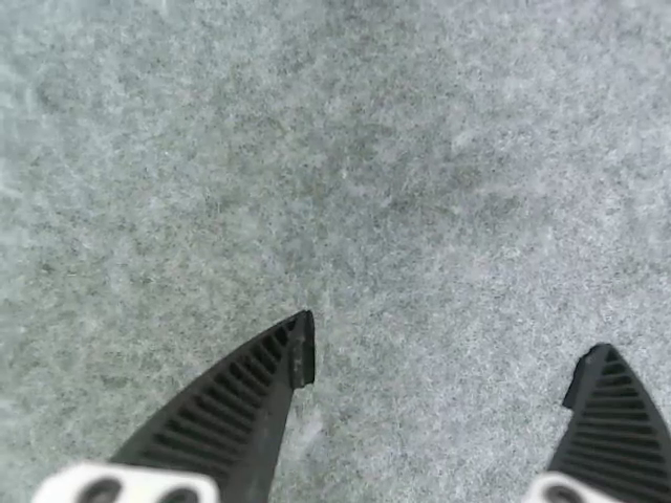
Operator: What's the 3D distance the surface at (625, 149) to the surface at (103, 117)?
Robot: 189 mm.
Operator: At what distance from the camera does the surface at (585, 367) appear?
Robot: 106 mm.
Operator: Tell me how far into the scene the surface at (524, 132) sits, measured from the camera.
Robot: 174 mm.
